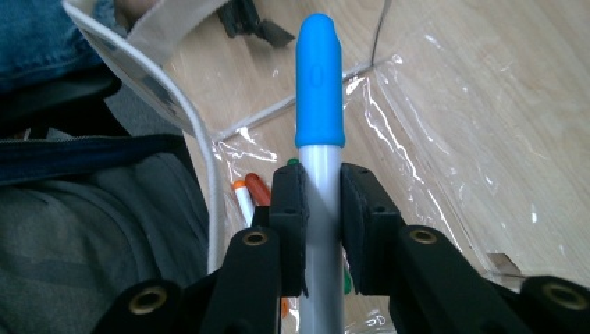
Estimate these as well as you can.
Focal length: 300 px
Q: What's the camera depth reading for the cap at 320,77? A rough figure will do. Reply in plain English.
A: Looking through the camera, the cap at 320,77 is about 12 centimetres away.
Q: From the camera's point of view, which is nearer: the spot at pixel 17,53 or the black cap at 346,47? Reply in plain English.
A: I don't see a black cap.
